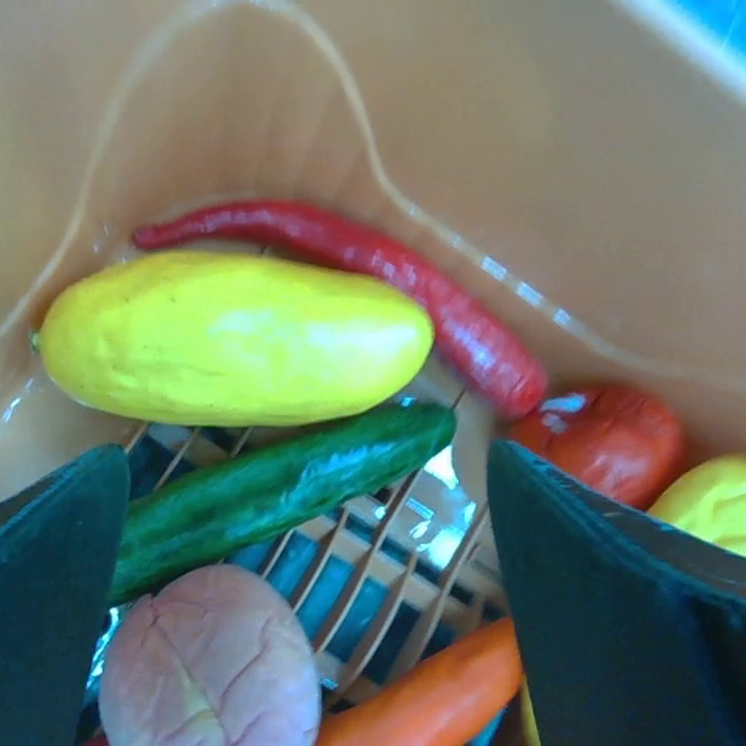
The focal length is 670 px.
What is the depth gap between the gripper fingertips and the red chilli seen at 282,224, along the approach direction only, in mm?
114

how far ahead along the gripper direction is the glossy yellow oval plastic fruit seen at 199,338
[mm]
48

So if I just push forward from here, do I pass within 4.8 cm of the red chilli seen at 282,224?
Yes.

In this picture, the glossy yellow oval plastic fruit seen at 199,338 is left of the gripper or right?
left

